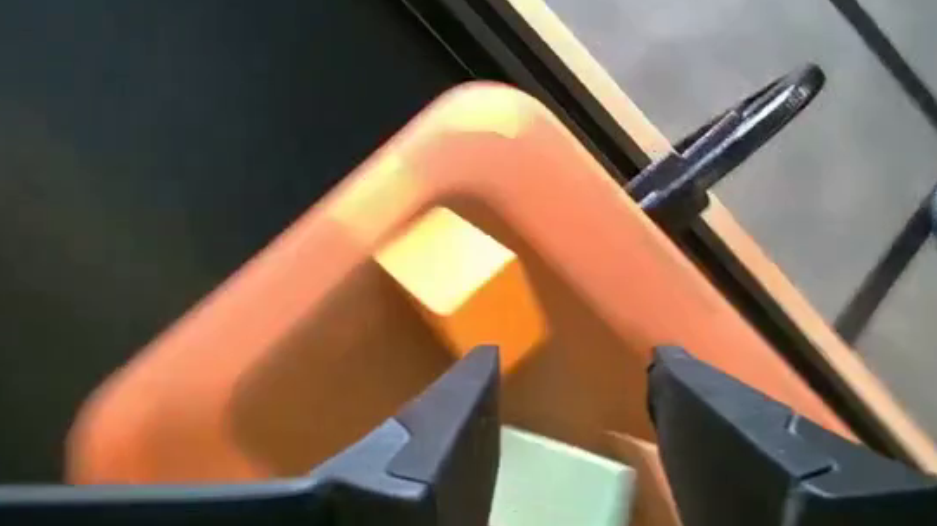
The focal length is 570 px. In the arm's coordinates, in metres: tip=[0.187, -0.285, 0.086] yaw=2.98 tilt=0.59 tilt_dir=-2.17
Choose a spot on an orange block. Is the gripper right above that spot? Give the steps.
Orange block: pixel (439, 269)
Going straight down, the gripper lands at: (488, 369)
Gap right in the picture ~ -0.025 m
Gap up in the picture ~ 0.022 m
Picture right, in the arm's axes = (cos(yaw), sin(yaw)) = (cos(2.98), sin(2.98)) = (-0.987, 0.161)
Picture up, in the arm's axes = (-sin(yaw), cos(yaw)) = (-0.161, -0.987)
Move = gap right * picture right + gap up * picture up = -0.025 * (-0.987, 0.161) + 0.022 * (-0.161, -0.987) = (0.021, -0.026) m
New position = tip + move = (0.187, -0.285) + (0.021, -0.026) = (0.208, -0.311) m
Distance to move = sqrt(0.021**2 + (-0.026)**2) = 0.033 m
Lined up (within 0.02 m)? 0.033 >= 0.02, so no
